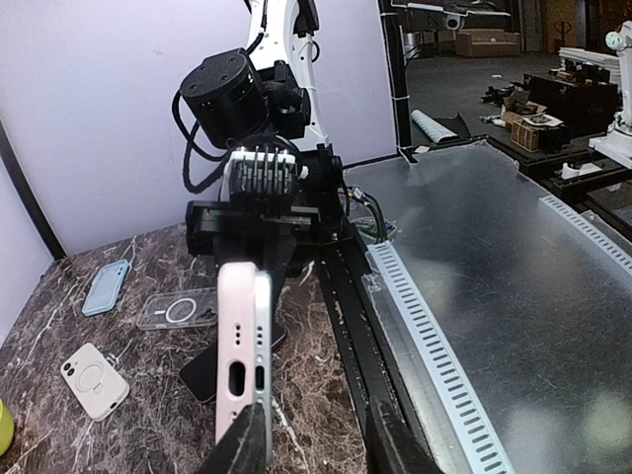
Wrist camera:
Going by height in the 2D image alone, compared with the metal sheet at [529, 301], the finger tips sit lower.
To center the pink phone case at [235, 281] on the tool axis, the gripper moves 1.0 in left and 1.2 in up.
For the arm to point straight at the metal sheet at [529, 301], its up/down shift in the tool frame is 5.7 in down.
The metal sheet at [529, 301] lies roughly 16.2 in from the fingertips.
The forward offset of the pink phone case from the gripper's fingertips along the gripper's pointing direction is 1.1 in.
